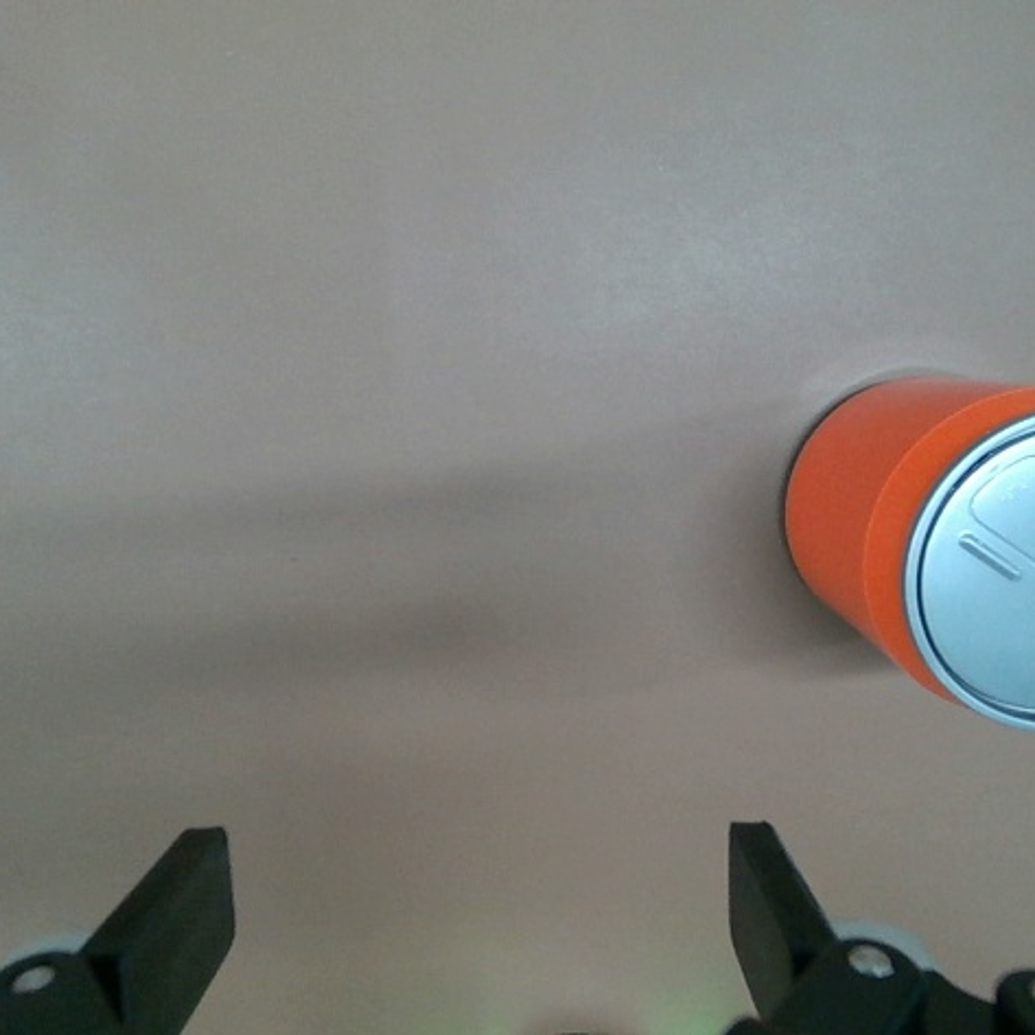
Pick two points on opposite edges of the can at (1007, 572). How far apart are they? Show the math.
Physical size ≈ 16.8 cm
Endpoints: (996, 719), (1022, 385)
Apparent size = √((1022 − 996)² + (719 − 385)²) = 335 px
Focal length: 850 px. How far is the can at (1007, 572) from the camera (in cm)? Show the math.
Distance = focal length × physical size / apparent size = 850 × 16.8 / 335 = 42.6 cm
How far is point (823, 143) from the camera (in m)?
0.559
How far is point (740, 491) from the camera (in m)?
0.606
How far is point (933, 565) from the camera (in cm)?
40.8
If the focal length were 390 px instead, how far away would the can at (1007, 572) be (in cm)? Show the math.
Distance = focal length × physical size / apparent size = 390 × 16.8 / 335 = 19.6 cm
